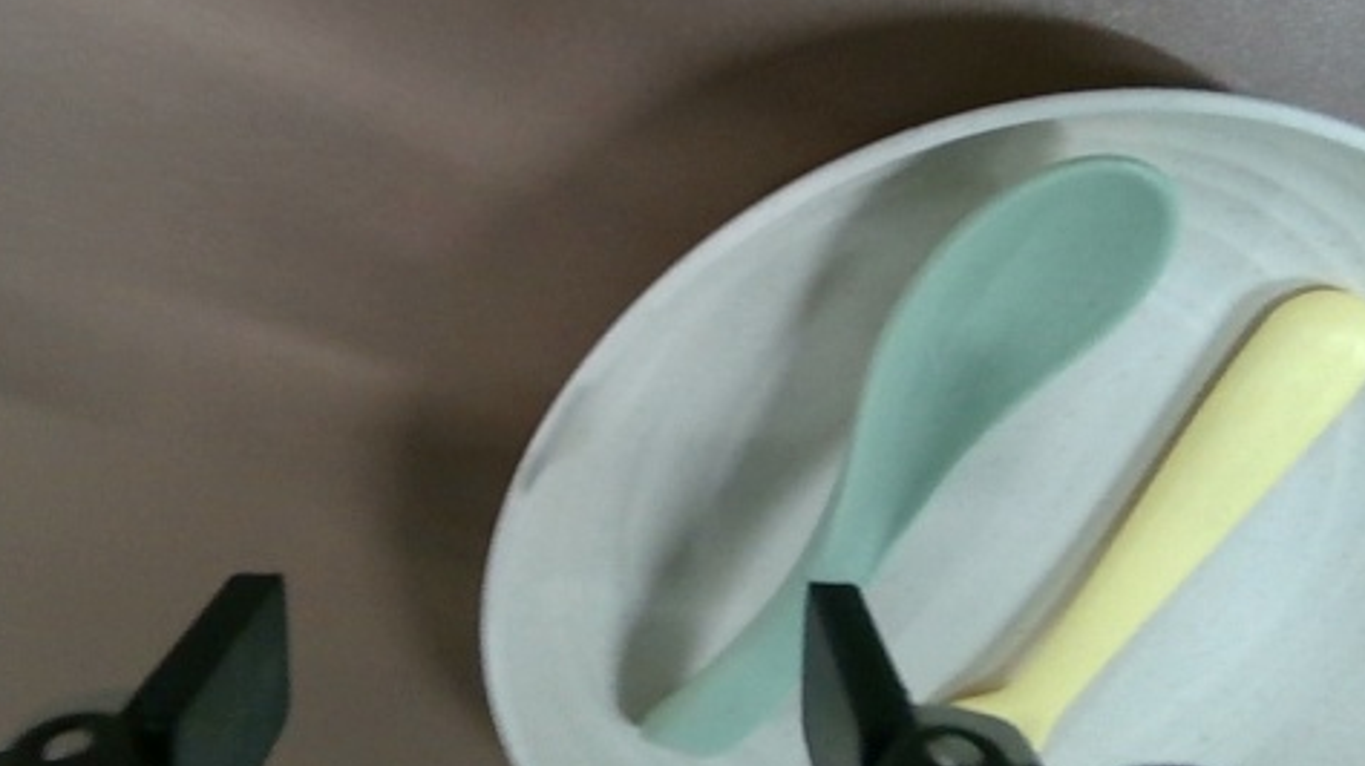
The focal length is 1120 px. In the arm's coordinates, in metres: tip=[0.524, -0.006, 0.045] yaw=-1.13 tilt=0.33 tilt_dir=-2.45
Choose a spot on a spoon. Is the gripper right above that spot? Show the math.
Spoon: pixel (1043, 272)
Going straight down, the gripper lands at: (536, 512)
Offset right in the image ~ 0.085 m
Offset up in the image ~ 0.043 m
Image right, in the arm's axes = (cos(yaw), sin(yaw)) = (cos(-1.13), sin(-1.13)) = (0.427, -0.904)
Image up, in the arm's axes = (-sin(yaw), cos(yaw)) = (0.904, 0.427)
Move = offset right * image right + offset up * image up = 0.085 * (0.427, -0.904) + 0.043 * (0.904, 0.427) = (0.075, -0.058) m
Target = tip + move = (0.524, -0.006) + (0.075, -0.058) = (0.599, -0.064) m
Distance to move = sqrt(0.075**2 + (-0.058)**2) = 0.095 m
Lined up (within 0.02 m)? 0.095 >= 0.02, so no
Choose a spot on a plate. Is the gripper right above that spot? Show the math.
Plate: pixel (1357, 611)
Going straight down, the gripper lands at: (536, 512)
Offset right in the image ~ 0.173 m
Offset up in the image ~ -0.047 m
Image right, in the arm's axes = (cos(yaw), sin(yaw)) = (cos(-1.13), sin(-1.13)) = (0.427, -0.904)
Image up, in the arm's axes = (-sin(yaw), cos(yaw)) = (0.904, 0.427)
Move = offset right * image right + offset up * image up = 0.173 * (0.427, -0.904) + (-0.047) * (0.904, 0.427) = (0.031, -0.176) m
Target = tip + move = (0.524, -0.006) + (0.031, -0.176) = (0.555, -0.182) m
Distance to move = sqrt(0.031**2 + (-0.176)**2) = 0.179 m
Lined up (within 0.02 m)? 0.179 >= 0.02, so no
